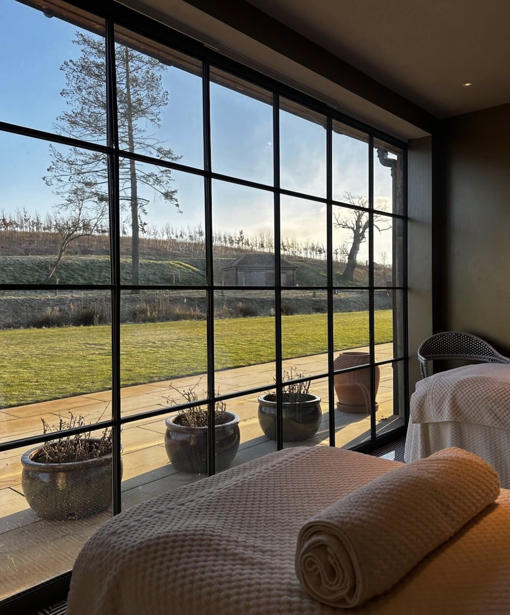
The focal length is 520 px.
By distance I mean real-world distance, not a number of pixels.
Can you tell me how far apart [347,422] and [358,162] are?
1.77m

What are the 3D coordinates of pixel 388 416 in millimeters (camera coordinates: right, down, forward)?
(1011, 828, 3910)

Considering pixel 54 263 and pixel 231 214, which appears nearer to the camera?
pixel 54 263

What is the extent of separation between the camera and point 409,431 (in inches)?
116

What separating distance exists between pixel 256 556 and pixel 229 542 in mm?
69

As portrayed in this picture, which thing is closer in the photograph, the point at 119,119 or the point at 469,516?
the point at 469,516

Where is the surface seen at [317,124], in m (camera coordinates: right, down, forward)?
(0.39, -1.13, 3.18)

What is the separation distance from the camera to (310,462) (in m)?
1.53

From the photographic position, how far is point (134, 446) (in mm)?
2169

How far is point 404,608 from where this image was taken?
0.87 metres

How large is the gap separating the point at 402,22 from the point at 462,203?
1800 mm

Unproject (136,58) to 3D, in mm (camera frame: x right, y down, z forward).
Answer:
(-502, -1054, 2190)

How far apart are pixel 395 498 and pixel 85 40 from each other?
6.47 ft

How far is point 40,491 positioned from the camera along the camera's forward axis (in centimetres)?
187

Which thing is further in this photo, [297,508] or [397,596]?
[297,508]

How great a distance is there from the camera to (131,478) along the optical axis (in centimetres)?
216

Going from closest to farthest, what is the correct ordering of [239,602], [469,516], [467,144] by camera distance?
1. [239,602]
2. [469,516]
3. [467,144]

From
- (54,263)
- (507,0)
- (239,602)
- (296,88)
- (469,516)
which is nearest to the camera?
(239,602)

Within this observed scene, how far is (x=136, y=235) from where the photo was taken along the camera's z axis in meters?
2.17

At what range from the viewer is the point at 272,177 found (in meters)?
2.83

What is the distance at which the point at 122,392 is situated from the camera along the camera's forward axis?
2.12 metres

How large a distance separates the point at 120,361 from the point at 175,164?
901 millimetres

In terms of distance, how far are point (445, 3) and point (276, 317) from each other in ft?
5.65
